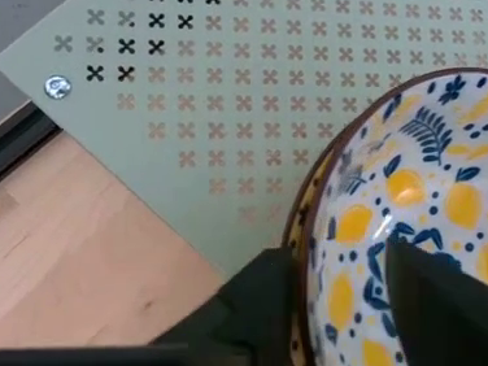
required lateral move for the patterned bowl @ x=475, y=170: Right.
